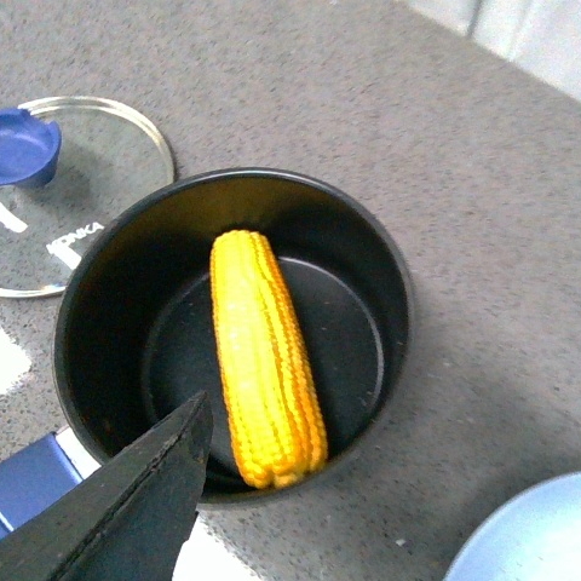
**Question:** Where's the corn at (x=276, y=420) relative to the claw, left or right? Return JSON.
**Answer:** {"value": "left"}

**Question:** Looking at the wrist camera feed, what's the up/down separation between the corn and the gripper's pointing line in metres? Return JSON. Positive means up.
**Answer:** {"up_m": -0.104}

